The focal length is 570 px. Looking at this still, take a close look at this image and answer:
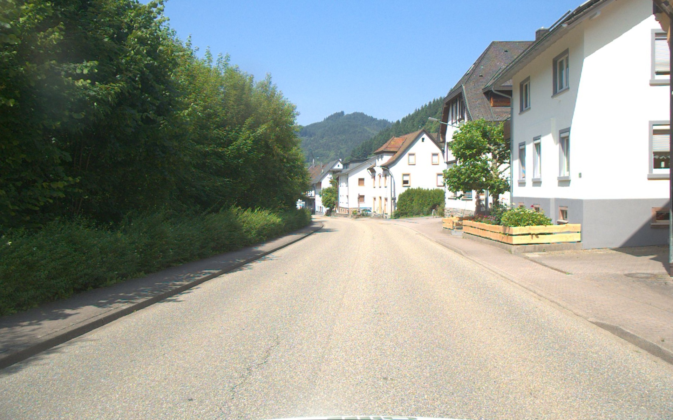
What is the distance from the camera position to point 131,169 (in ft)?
57.5

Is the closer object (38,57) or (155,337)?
(155,337)

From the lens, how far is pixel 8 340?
7.14 meters

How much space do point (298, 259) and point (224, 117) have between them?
15.1 metres

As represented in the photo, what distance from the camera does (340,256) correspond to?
749 inches

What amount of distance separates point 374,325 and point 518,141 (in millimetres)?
21576

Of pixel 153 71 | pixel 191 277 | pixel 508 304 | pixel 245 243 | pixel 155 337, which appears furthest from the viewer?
pixel 245 243

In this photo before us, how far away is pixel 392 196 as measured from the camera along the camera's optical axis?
256 feet

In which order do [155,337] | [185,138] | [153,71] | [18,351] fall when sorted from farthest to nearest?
[185,138], [153,71], [155,337], [18,351]

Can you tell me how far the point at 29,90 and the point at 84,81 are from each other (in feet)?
7.75

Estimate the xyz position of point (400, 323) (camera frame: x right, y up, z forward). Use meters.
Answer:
(0.79, -1.53, 7.74)

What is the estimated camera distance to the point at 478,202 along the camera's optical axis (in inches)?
1484

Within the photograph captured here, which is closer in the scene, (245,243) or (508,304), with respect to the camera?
(508,304)

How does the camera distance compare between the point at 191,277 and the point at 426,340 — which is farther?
the point at 191,277

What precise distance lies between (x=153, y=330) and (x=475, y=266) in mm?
9913

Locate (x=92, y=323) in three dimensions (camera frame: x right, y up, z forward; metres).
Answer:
(-3.62, -1.61, 8.21)

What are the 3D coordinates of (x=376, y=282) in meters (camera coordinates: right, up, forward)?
(0.73, -1.55, 12.06)

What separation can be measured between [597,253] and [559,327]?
10654mm

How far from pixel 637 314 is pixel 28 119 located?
10.6m

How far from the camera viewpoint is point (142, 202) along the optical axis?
65.5 ft

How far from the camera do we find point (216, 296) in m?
11.0

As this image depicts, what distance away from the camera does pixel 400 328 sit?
7537mm

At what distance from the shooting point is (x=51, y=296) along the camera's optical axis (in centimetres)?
943
